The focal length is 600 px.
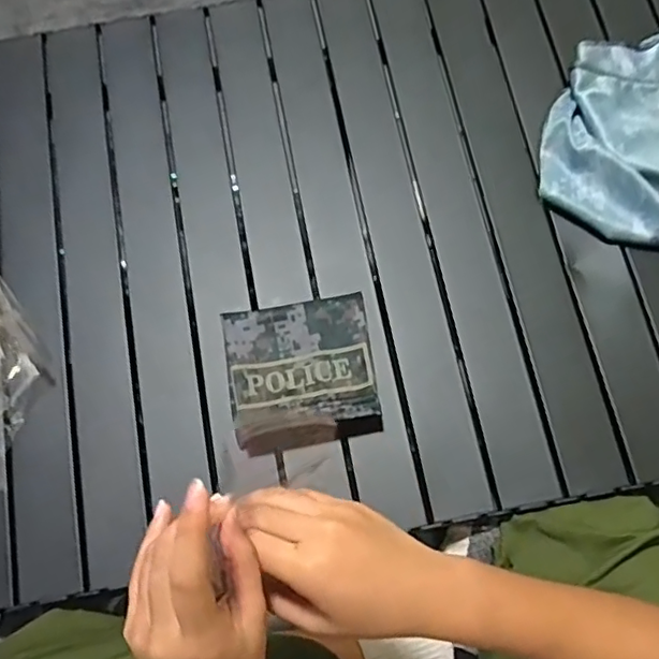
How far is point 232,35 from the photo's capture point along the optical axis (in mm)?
714

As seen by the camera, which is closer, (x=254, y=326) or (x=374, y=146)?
(x=254, y=326)

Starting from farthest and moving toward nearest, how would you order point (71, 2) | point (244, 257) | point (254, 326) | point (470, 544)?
point (71, 2), point (244, 257), point (254, 326), point (470, 544)

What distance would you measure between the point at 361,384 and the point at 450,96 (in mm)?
332

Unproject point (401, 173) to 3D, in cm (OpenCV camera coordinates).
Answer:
(7.3, -14.7, 63.2)

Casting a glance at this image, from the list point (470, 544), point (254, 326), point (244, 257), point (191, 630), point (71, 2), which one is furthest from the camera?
point (71, 2)

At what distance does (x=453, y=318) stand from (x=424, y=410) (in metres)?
0.094

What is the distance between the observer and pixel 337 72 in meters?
0.687

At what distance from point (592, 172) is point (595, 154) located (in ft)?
0.053

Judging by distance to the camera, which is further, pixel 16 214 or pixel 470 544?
pixel 16 214

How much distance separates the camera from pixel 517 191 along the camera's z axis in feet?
2.010

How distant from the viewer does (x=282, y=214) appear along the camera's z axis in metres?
0.621

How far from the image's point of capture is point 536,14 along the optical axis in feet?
2.328

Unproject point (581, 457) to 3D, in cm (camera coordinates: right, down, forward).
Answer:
(21.8, 11.3, 50.3)

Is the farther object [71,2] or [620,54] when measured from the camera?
[71,2]

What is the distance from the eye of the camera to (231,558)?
29.8 cm

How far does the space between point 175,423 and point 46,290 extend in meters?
0.184

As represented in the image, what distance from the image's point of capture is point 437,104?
0.665 meters

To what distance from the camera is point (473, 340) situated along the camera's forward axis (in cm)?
55.3

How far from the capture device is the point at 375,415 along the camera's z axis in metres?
0.504

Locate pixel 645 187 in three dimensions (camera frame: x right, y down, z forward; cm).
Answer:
(28.7, -12.2, 56.9)

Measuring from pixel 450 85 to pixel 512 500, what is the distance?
1.416ft

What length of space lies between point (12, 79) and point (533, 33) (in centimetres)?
55.3
